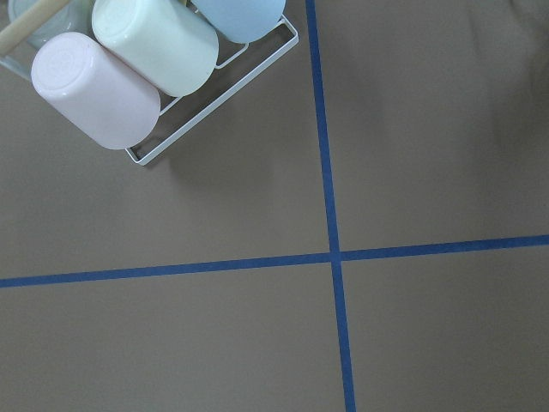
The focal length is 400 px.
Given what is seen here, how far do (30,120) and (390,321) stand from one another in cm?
47.1

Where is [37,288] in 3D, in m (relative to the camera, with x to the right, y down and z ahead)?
(-0.272, 0.092, 0.456)

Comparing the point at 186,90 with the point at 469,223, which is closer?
the point at 186,90

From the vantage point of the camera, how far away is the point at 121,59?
31.5cm

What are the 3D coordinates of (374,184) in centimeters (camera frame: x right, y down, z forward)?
(10.2, -2.5, 41.0)

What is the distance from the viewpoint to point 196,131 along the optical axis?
445mm

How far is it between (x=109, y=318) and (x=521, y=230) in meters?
0.44

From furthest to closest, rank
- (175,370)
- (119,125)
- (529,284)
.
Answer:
1. (175,370)
2. (529,284)
3. (119,125)

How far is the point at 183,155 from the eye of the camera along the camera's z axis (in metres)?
0.45

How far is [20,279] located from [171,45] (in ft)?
1.10

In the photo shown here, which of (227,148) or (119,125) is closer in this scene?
(119,125)

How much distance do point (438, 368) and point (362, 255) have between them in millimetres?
129

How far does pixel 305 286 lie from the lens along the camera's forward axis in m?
0.41

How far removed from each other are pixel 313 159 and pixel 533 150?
0.22 m

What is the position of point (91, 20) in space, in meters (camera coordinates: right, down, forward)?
(-0.143, -0.147, 0.310)

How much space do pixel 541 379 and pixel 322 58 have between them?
1.252 feet

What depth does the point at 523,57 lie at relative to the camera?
40.0 centimetres

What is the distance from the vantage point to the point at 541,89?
1.293 ft

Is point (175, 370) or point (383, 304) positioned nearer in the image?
point (383, 304)

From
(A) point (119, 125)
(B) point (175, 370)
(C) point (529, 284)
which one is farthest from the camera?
(B) point (175, 370)

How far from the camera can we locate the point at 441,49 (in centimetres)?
41.3

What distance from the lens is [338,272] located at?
16.03 inches

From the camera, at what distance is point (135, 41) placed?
0.974 ft
